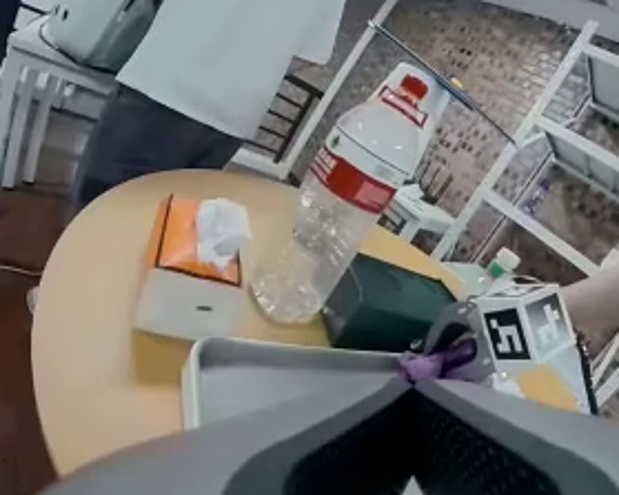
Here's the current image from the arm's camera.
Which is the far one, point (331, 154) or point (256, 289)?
Probably point (256, 289).
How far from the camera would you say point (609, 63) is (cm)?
Depth: 96.0 centimetres.
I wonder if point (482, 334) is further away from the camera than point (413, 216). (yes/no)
No.
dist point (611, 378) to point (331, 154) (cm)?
That's roughly 140.1 centimetres.
